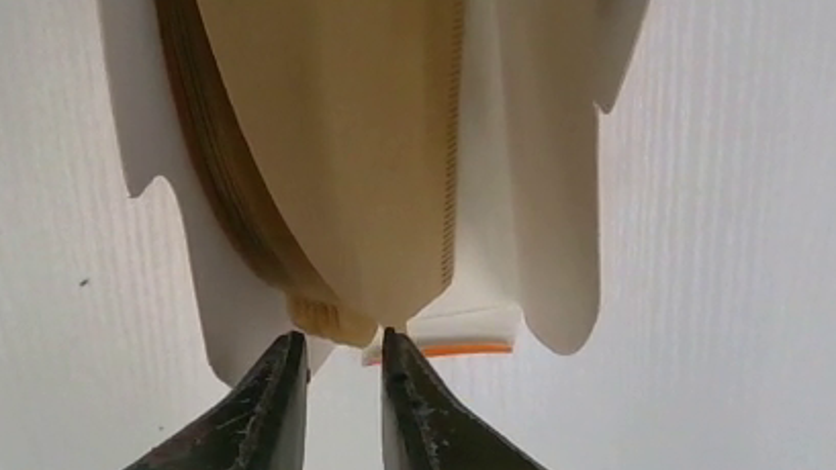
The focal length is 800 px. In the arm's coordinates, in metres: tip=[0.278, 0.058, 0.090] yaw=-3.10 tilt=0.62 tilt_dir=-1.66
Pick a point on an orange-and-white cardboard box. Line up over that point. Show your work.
Orange-and-white cardboard box: at (538, 189)
Going straight down, the gripper lands at: (325, 265)
Offset right in the picture ≈ 0.060 m
Offset up in the picture ≈ 0.016 m
Picture right, in the arm's axes = (cos(yaw), sin(yaw)) = (cos(-3.10), sin(-3.10)) = (-0.999, -0.042)
Picture up, in the arm's axes = (-sin(yaw), cos(yaw)) = (0.042, -0.999)
Move = offset right × picture right + offset up × picture up = 0.060 × (-0.999, -0.042) + 0.016 × (0.042, -0.999) = (-0.059, -0.019) m
Target = tip + move = (0.278, 0.058) + (-0.059, -0.019) = (0.219, 0.039) m
Distance to move = √((-0.059)² + (-0.019)²) = 0.062 m
Already lined up (within 0.02 m)? 0.062 ≥ 0.02, so no
